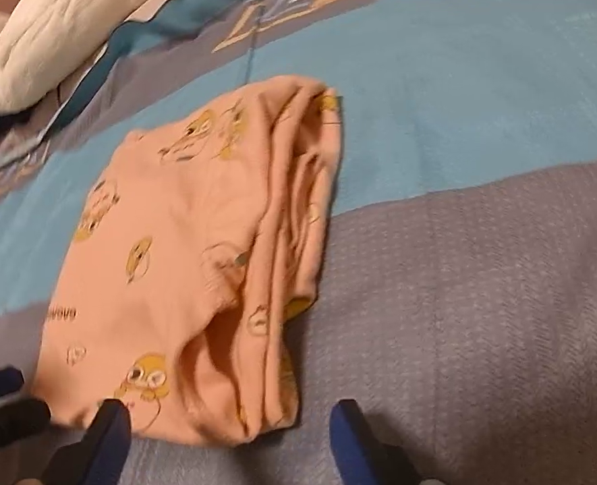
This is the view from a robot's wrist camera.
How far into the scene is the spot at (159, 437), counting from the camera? About 15 cm.
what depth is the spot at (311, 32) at About 34 cm.
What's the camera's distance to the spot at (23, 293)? About 32 cm.
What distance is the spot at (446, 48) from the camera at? About 24 cm.
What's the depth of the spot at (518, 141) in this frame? About 17 cm.
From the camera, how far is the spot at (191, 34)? About 50 cm.
